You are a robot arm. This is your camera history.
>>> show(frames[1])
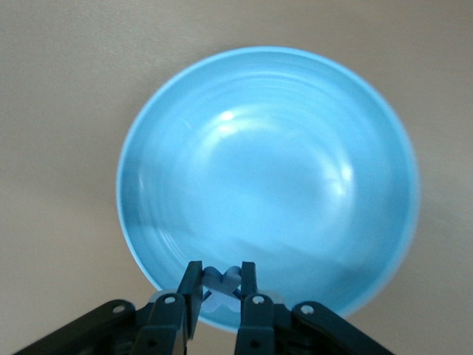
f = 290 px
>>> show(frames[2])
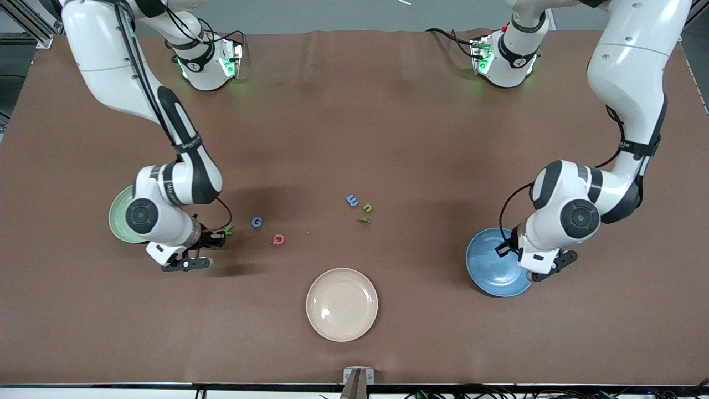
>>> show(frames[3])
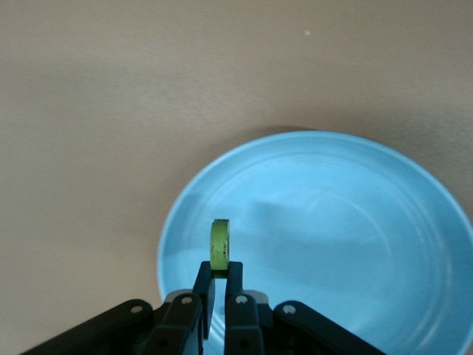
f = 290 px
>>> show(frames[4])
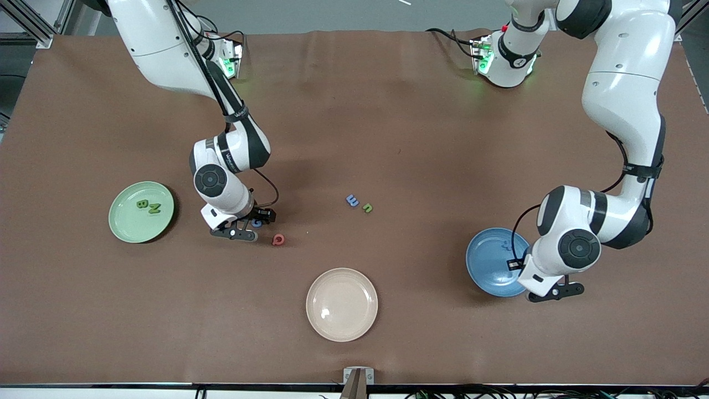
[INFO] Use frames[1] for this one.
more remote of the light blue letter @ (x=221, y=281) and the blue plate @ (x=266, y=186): blue plate
